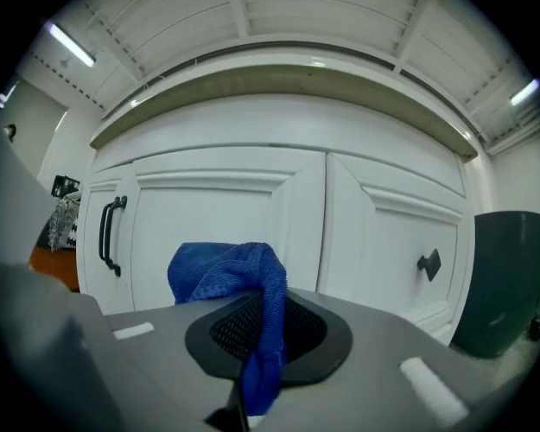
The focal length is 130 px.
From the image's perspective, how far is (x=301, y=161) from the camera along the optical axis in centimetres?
12.2

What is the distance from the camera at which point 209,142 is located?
136 mm

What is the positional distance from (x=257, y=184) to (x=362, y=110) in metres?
0.17

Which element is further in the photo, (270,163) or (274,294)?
(270,163)

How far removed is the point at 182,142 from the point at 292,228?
0.17 m

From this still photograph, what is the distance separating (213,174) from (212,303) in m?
0.12

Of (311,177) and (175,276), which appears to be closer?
(175,276)

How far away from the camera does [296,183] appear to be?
119 mm

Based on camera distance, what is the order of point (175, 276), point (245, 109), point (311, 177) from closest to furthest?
point (175, 276), point (311, 177), point (245, 109)

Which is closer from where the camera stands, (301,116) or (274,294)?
(274,294)

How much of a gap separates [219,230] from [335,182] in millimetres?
121

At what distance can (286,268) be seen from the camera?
0.362ft

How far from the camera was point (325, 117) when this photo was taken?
5.02 inches

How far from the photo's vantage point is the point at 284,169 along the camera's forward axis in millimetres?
122

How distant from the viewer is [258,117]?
0.14 metres

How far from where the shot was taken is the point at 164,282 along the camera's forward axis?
0.12 m

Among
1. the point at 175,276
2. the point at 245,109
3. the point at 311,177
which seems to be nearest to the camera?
the point at 175,276

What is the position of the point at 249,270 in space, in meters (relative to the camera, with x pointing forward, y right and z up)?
(0.094, -0.016, -0.041)

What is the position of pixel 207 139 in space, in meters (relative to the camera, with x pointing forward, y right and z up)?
(0.137, -0.075, 0.092)

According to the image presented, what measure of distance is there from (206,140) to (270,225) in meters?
0.13

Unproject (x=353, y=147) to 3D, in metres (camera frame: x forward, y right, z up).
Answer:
(0.119, 0.091, 0.076)

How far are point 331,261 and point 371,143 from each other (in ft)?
0.46

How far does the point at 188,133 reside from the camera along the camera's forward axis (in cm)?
14.2
